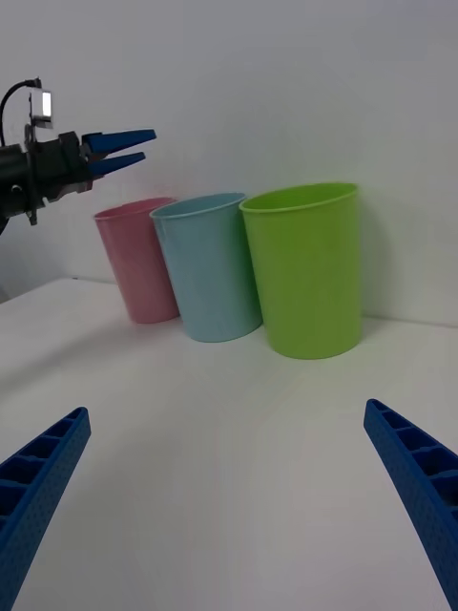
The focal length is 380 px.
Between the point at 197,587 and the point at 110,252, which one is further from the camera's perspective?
the point at 110,252

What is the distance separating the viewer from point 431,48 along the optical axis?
15.35 inches

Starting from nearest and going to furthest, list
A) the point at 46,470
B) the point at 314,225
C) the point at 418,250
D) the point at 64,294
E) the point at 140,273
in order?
the point at 46,470 → the point at 314,225 → the point at 418,250 → the point at 140,273 → the point at 64,294

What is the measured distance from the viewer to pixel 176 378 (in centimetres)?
52.6

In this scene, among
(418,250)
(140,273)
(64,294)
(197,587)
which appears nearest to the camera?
(197,587)

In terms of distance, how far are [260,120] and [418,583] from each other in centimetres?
55.1

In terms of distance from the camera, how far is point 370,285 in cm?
55.7

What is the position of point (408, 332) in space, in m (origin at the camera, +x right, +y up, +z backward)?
(0.255, -0.034, -0.518)

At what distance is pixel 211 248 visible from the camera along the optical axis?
0.520 m

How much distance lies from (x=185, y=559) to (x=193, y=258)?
0.359 m

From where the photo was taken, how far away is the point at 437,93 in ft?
1.328

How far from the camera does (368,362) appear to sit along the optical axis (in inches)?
18.78

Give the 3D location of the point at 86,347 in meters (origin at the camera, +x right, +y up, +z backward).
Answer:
(-0.248, -0.069, -0.670)

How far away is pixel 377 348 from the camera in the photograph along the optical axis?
0.500 metres

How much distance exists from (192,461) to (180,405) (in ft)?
0.317

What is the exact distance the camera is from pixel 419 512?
0.325 ft

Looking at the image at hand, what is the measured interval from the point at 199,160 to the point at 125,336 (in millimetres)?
335

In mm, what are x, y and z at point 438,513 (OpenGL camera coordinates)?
(51, -49, -89)

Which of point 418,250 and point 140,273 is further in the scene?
point 140,273

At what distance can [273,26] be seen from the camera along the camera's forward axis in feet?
1.552

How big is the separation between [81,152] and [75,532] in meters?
0.387

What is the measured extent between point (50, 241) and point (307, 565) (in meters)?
1.059

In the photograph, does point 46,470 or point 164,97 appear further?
point 164,97
